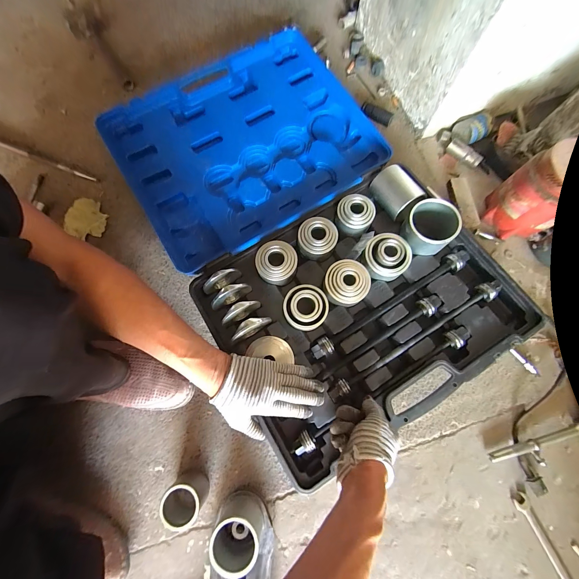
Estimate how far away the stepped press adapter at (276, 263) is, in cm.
47.9
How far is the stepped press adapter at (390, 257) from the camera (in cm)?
47.6
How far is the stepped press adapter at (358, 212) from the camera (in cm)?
50.3
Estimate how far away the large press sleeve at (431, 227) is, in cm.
48.0
